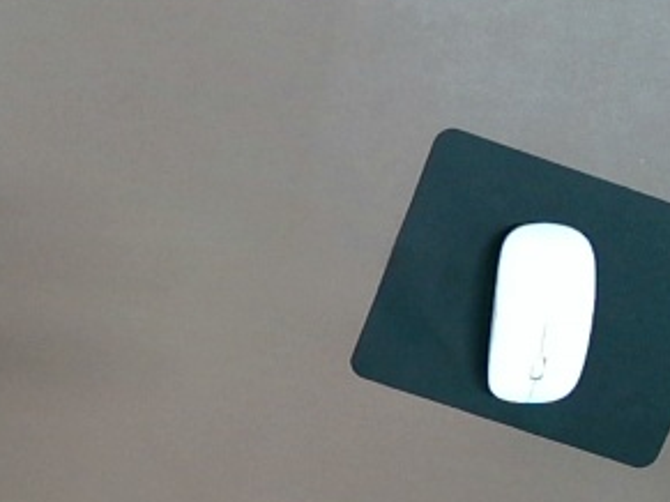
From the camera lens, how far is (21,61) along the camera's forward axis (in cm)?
50.9

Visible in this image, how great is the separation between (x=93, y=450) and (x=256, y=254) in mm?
165

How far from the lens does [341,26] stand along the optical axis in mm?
532

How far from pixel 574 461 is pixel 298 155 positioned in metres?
0.265

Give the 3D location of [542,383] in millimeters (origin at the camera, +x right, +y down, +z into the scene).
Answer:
(122, 80, 566)

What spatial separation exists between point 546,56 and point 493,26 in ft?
0.118

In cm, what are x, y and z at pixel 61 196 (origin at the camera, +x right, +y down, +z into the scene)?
(-16.7, -3.3, 52.6)

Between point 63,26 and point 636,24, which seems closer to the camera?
point 63,26

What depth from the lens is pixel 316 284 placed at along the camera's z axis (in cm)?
55.6

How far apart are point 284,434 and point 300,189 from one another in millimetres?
156

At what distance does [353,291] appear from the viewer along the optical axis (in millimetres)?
560

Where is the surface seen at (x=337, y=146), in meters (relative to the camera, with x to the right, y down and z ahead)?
(0.000, -0.062, 0.543)

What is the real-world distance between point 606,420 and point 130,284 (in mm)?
312

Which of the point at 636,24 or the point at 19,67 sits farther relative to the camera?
the point at 636,24

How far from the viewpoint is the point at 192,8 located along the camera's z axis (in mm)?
518

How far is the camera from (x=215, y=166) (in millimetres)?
535

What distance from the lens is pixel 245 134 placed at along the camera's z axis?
21.05 inches

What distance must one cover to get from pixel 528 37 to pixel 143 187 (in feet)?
0.793

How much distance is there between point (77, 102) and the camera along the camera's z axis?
518 millimetres

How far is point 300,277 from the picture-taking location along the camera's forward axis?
0.554m
